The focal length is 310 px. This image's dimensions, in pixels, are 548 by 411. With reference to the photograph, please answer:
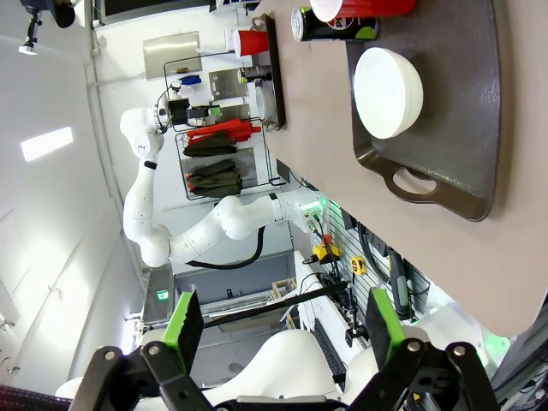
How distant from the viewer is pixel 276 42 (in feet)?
2.74

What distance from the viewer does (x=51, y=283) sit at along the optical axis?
1.92 meters

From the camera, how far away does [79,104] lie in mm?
2982

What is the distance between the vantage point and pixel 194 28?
11.909ft

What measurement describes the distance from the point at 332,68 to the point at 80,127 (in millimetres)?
3499

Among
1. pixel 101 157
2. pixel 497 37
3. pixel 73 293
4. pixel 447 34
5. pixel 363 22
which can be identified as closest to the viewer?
pixel 497 37

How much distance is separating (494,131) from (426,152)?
0.12 meters

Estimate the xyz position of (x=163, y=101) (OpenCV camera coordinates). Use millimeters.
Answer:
(-371, -359, 919)

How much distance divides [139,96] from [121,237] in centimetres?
194.1

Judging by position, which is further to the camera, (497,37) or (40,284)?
(40,284)

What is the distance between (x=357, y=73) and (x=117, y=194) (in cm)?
427.6

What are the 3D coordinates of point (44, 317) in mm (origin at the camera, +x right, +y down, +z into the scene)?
(-1684, 758, 1701)

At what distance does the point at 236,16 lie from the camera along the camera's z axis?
12.141 feet

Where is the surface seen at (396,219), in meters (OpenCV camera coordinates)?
(0.185, 0.012, 0.462)

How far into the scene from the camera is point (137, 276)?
414.2 cm

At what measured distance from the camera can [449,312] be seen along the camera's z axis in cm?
51.6

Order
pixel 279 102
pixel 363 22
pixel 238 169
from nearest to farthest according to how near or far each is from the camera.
pixel 363 22 < pixel 279 102 < pixel 238 169

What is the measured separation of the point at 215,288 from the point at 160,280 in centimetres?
91.6

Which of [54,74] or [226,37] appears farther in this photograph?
[226,37]

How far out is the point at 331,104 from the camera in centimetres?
60.2

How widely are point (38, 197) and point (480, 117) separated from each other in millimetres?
2718

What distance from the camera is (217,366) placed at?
3366 millimetres

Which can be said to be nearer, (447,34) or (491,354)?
(447,34)
